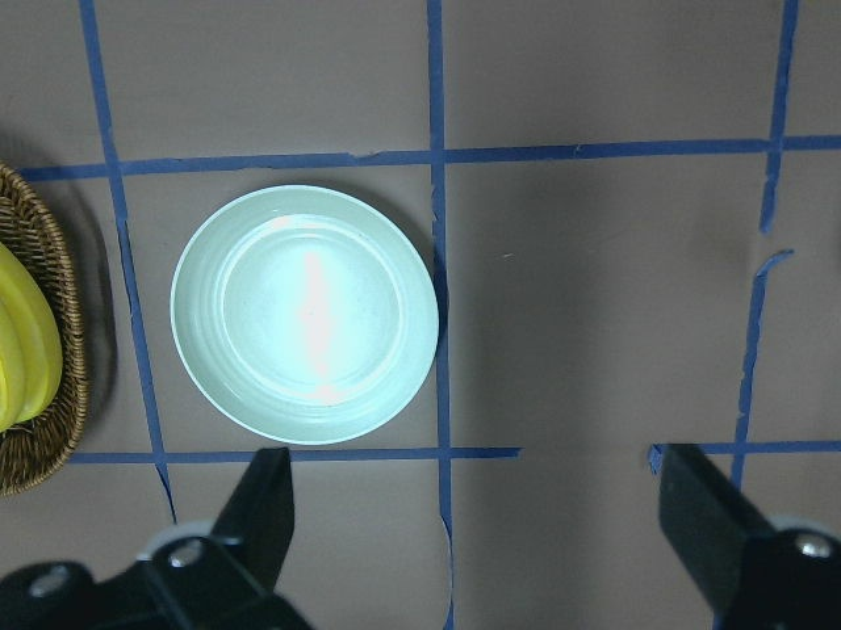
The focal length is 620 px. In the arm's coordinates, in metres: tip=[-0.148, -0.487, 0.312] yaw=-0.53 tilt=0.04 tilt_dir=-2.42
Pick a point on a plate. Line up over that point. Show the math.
Plate: pixel (305, 309)
Going straight down, the gripper lands at: (460, 263)
Offset right in the picture ~ -0.118 m
Offset up in the picture ~ -0.033 m
Picture right, in the arm's axes = (cos(yaw), sin(yaw)) = (cos(-0.53), sin(-0.53)) = (0.863, -0.506)
Picture up, in the arm's axes = (-sin(yaw), cos(yaw)) = (0.506, 0.863)
Move = offset right * picture right + offset up * picture up = -0.118 * (0.863, -0.506) + (-0.033) * (0.506, 0.863) = (-0.119, 0.031) m
Goal = tip + move = (-0.148, -0.487) + (-0.119, 0.031) = (-0.267, -0.456) m
Distance to move = sqrt((-0.119)**2 + 0.031**2) = 0.123 m
Lined up to begin with (within 0.02 m)? 0.123 >= 0.02, so no
